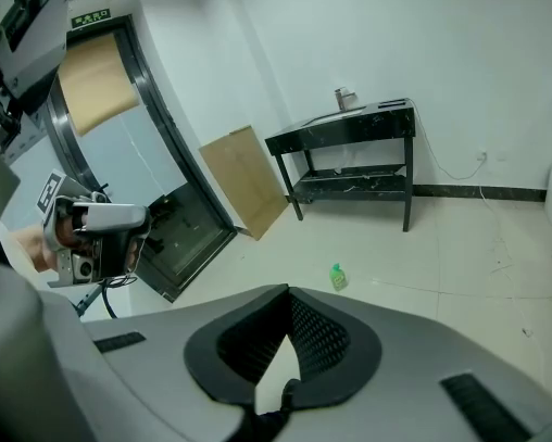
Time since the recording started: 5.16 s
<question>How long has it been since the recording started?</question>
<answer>5.16 s</answer>
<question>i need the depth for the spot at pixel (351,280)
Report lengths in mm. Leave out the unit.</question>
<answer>931</answer>
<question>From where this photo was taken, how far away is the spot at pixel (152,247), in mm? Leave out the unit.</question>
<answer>1301</answer>
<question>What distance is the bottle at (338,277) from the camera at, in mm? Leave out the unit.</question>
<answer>845</answer>
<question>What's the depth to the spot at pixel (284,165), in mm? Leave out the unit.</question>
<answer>1266</answer>
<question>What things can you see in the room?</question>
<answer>I can see a black table with a lower shelf, a tan panel against the wall, a green bottle on the floor, a glass door with a dark frame, an exit sign and a cable on the wall.</answer>
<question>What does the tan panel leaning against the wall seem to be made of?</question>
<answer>It seems to be made of cardboard or thin wood.</answer>
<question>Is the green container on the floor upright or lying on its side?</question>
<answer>It is upright.</answer>
